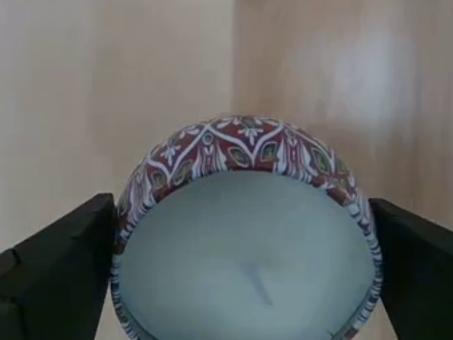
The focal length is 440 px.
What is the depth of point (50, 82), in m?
0.13
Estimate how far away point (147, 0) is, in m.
0.13
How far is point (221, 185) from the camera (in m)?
0.09
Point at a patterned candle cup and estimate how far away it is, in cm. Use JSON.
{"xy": [245, 281], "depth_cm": 9.8}
